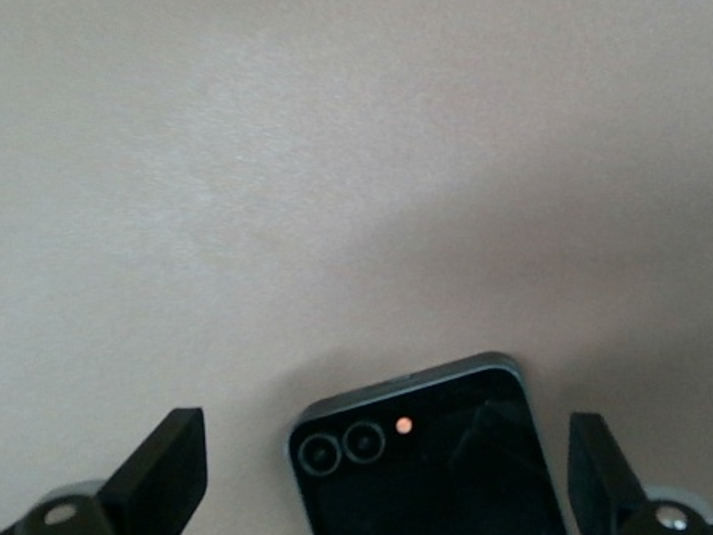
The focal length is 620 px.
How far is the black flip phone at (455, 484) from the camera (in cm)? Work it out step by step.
Real span ≈ 7.1 cm
Edges: (311, 526), (543, 460)
Span in the image = √((543 − 311)² + (526 − 460)²) = 241 px
Depth = focal length × real span ÷ span in the image = 620 × 7.1 ÷ 241 = 18.3 cm
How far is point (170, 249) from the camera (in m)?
0.195
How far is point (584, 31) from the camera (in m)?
0.189
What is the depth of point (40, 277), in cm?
19.6
